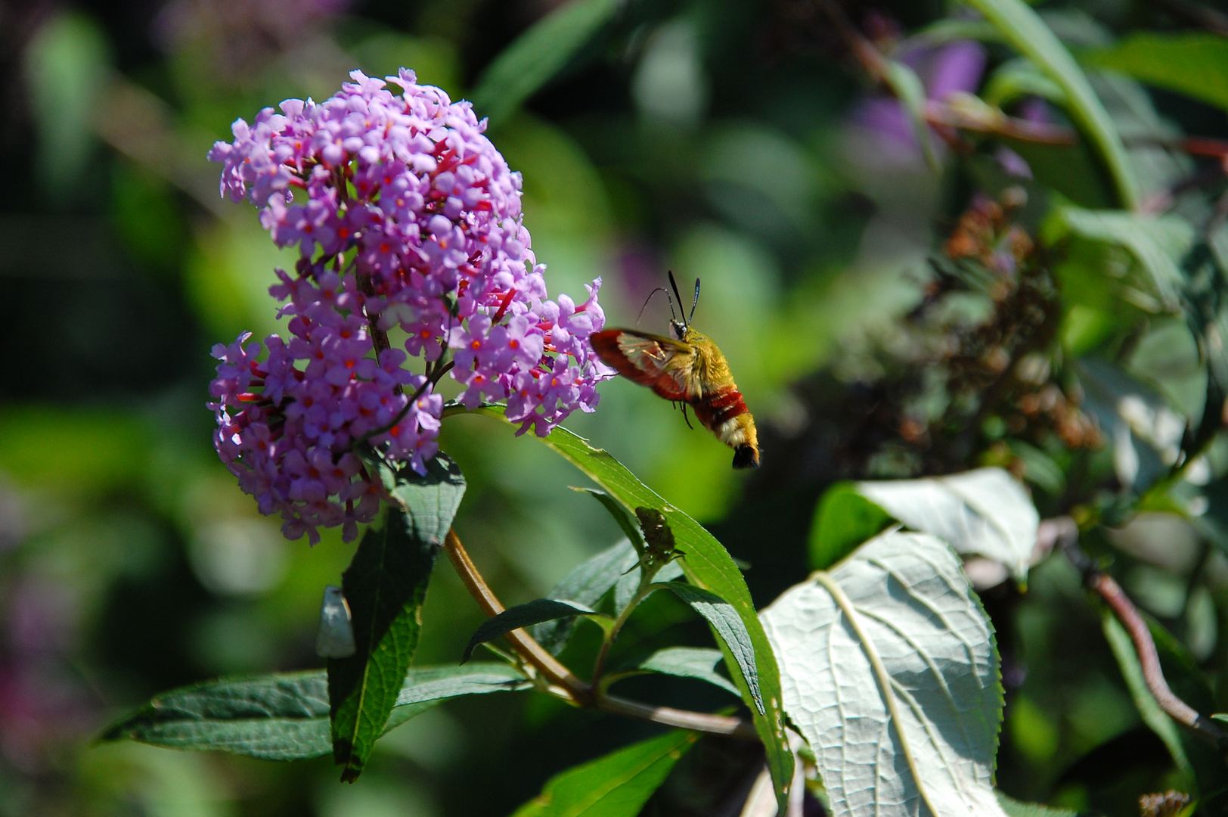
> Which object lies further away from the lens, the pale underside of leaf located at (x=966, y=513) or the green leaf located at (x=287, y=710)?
The pale underside of leaf.
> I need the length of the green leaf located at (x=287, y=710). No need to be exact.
7 centimeters.
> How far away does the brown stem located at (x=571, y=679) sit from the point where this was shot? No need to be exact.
21 centimeters.
